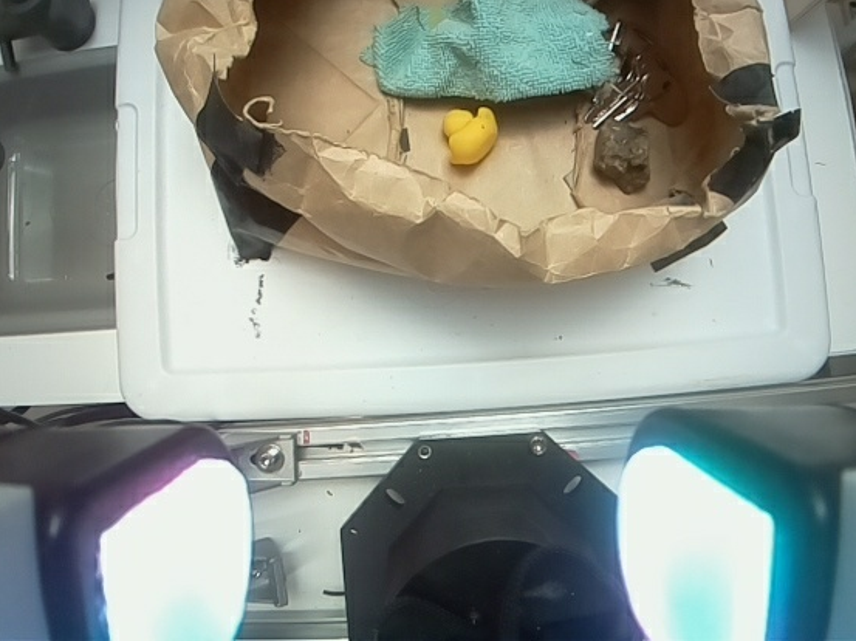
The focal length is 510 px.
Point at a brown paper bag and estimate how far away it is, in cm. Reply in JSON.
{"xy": [297, 149], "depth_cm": 18.4}
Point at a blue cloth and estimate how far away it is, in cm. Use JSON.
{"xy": [519, 37], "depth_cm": 25.4}
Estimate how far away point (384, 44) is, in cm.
28.5
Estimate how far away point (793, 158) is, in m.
0.288
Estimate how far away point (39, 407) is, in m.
0.311
